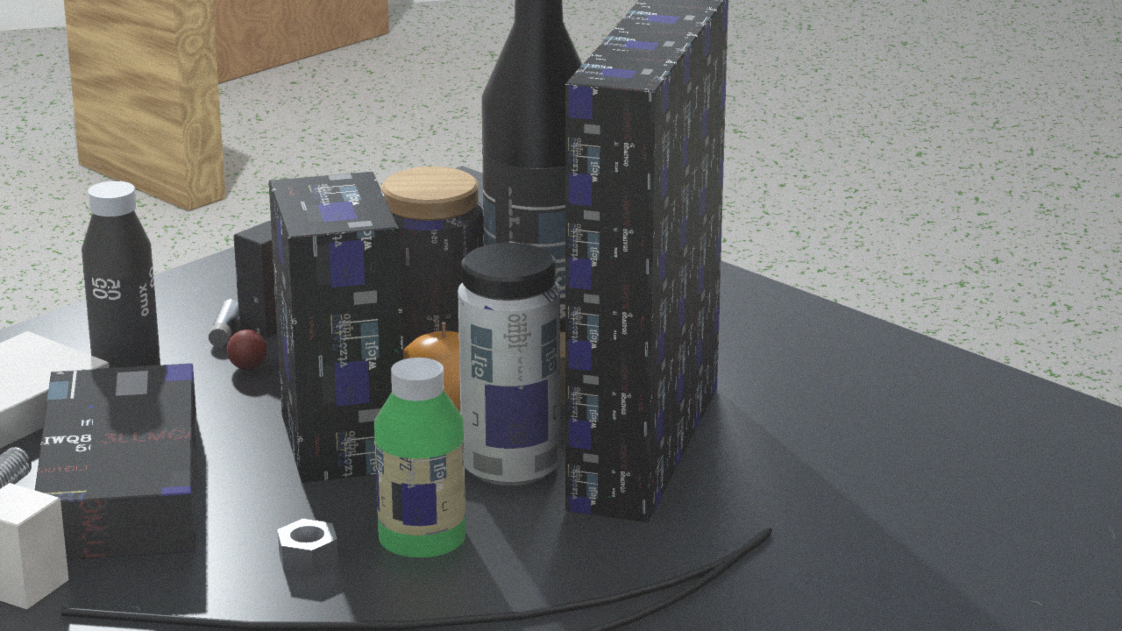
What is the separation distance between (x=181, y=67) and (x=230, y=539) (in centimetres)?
253.8

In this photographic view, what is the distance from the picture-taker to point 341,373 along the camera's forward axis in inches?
57.18

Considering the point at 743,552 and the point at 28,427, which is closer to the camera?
the point at 743,552

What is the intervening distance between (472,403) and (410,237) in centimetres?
17.5

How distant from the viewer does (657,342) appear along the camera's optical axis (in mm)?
1397

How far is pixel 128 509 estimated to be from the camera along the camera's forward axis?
4.539 feet

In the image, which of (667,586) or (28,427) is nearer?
(667,586)

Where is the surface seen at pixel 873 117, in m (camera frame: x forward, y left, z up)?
(4.372, -0.573, 0.363)

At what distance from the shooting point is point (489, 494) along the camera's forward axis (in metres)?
1.464

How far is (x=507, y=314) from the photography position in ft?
4.654

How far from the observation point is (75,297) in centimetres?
364.8

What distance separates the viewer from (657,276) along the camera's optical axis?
1377 millimetres

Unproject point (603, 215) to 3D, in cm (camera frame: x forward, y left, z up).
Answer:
(135.6, -2.4, 5.7)

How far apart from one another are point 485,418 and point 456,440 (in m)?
0.077

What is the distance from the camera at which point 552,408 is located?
1.461 meters

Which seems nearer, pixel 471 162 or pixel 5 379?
pixel 5 379

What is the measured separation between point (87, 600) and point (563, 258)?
1.337ft

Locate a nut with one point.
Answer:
(308, 547)
